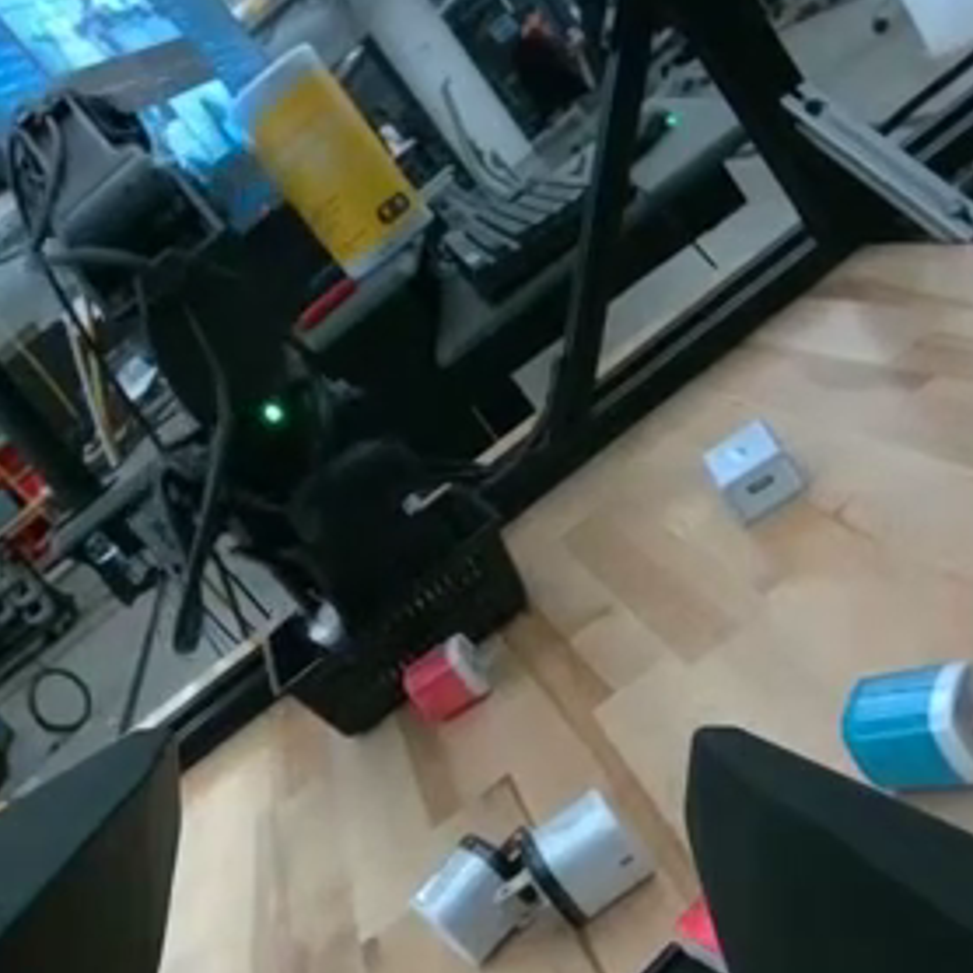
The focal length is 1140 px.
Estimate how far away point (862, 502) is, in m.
0.478
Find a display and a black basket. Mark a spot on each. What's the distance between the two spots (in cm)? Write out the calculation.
Display: at (19, 15), depth ≈ 107.3 cm
Black basket: at (470, 596), depth ≈ 61.8 cm
Gap in the image plane ≈ 66.0 cm
Depth gap = 107.3 - 61.8 = 45.5 cm
Distance = sqrt(gap in the image plane^2 + depth gap^2) = sqrt(66.0^2 + 45.5^2) = 80.2 cm
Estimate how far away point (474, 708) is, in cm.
56.7
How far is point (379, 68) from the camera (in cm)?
397.0
